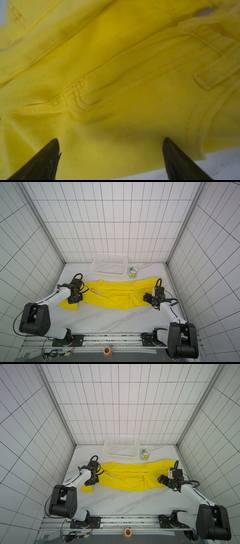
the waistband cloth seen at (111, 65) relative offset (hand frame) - 0.2 cm right, 4.5 cm up, 5.0 cm forward
